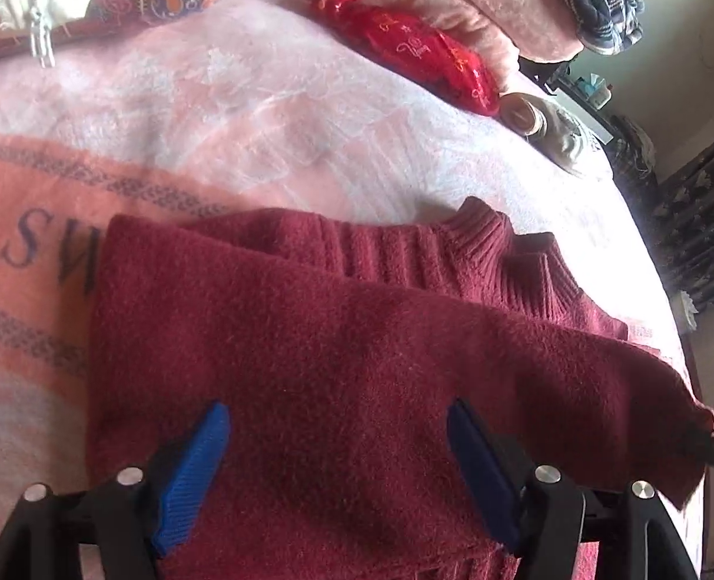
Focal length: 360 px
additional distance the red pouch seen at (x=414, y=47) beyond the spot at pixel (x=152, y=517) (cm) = 33.6
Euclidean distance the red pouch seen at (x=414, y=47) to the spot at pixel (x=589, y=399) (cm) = 44.3
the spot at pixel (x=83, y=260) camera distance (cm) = 14.7
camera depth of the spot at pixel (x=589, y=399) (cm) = 16.8
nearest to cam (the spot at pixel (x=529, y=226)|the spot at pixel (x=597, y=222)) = spot at pixel (x=529, y=226)
